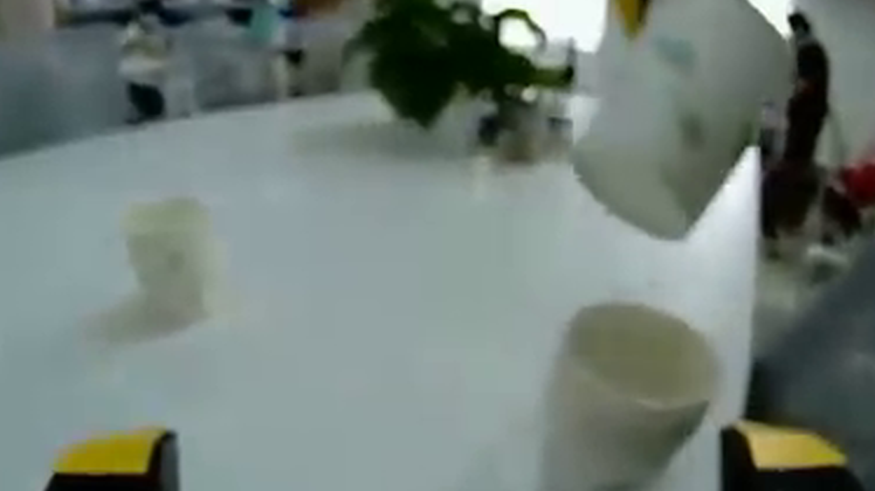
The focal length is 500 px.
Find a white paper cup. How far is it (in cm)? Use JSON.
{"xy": [632, 386], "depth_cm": 17.4}
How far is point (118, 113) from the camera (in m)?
0.96
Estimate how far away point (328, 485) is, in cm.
23.3
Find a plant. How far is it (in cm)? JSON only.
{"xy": [429, 47], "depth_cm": 77.5}
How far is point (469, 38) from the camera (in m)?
0.79
